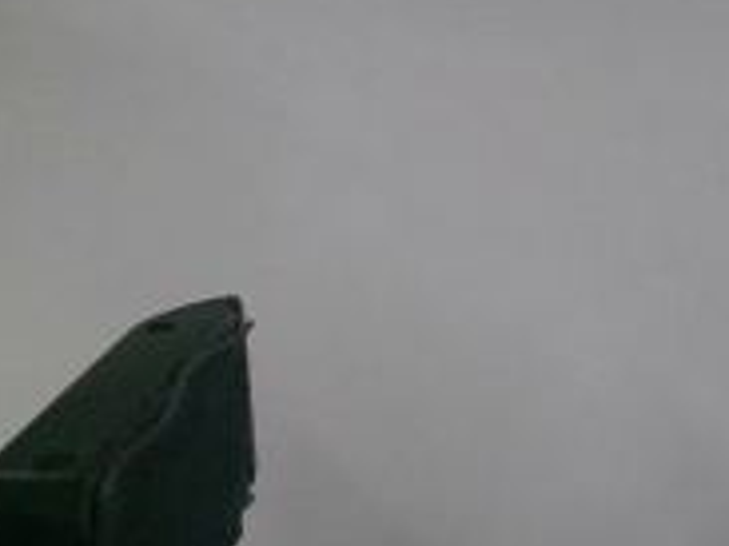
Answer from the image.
Of pixel (233, 157) and pixel (221, 500), the more distant from the viewpoint is pixel (233, 157).
The camera depth at pixel (125, 500) is 7 centimeters.
Measured point to point, pixel (125, 500) and pixel (523, 424) are 10 centimeters apart.
Taking depth into account, pixel (37, 33) and pixel (711, 368) are 18 centimeters apart.
The depth of pixel (711, 368) is 16 centimeters.
